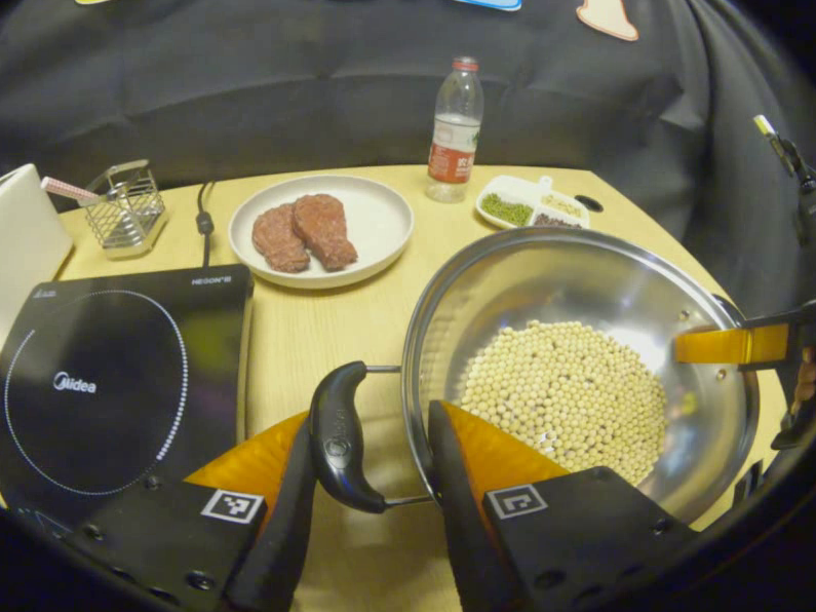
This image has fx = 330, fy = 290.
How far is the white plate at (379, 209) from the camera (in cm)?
39.1
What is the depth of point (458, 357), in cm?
20.9
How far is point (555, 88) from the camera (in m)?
0.453
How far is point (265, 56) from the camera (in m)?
0.385
